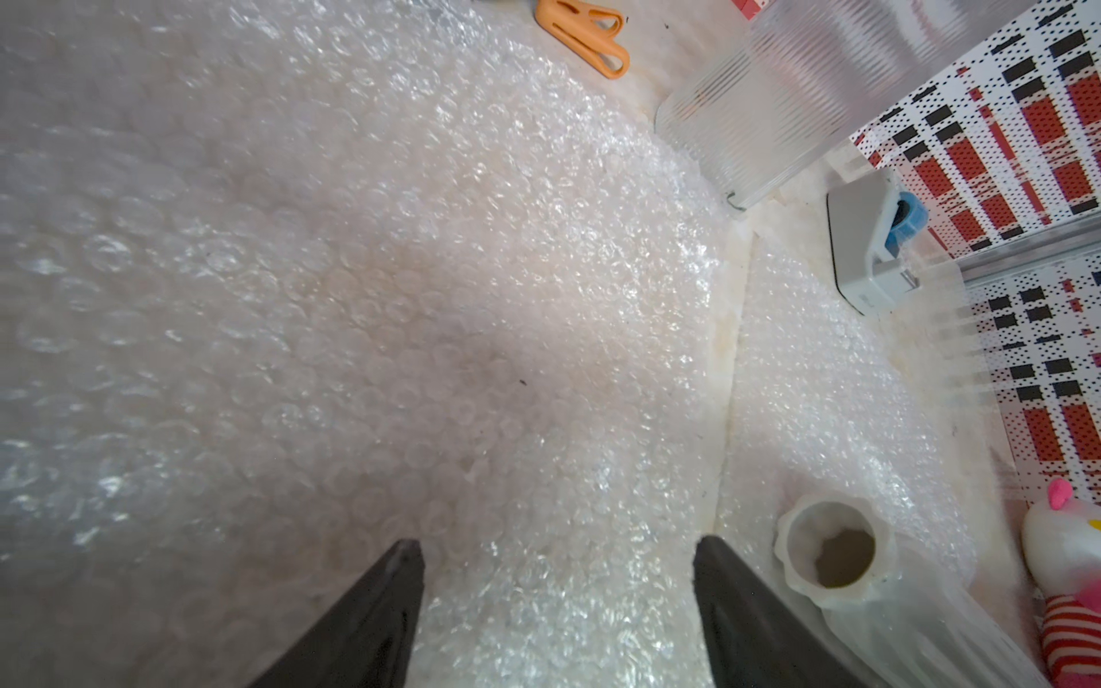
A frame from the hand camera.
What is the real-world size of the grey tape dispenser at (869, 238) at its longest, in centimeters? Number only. 11.8
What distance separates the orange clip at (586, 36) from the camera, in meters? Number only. 0.215
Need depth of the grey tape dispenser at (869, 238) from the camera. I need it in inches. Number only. 12.9
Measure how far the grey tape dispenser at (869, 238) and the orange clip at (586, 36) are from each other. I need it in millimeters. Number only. 286
